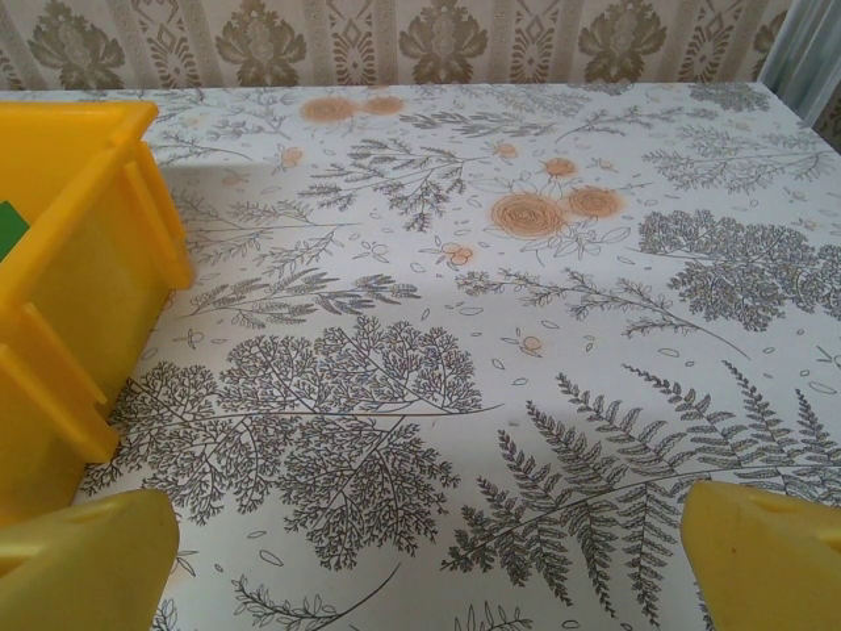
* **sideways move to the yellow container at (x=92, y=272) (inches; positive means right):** -4.6
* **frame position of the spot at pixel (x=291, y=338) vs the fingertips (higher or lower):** higher
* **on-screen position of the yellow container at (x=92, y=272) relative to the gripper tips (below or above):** above
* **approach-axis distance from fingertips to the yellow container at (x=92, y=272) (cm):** 9.9
